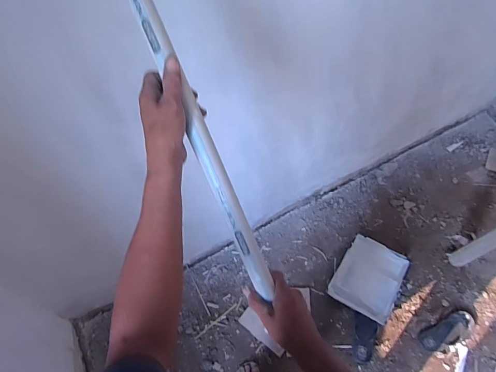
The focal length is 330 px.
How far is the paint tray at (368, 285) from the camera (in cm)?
154.1
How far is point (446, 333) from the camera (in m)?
1.40
